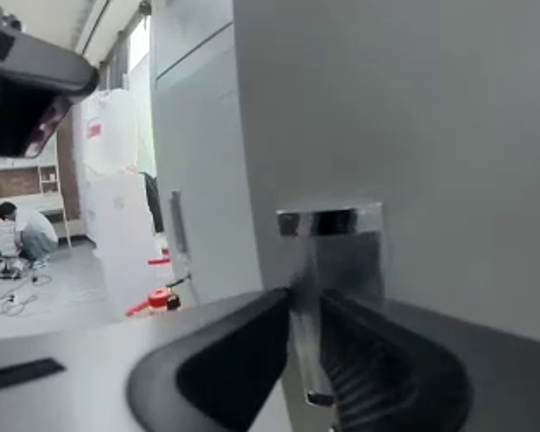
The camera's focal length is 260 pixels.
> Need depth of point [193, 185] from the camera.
I'd say 1.1 feet.
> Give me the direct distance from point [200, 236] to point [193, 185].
It's about 0.2 feet.
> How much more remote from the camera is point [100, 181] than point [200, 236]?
Something like 2.9 feet.
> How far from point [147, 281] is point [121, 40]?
approx 9.3 feet
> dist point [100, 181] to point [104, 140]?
I'd say 0.8 feet.
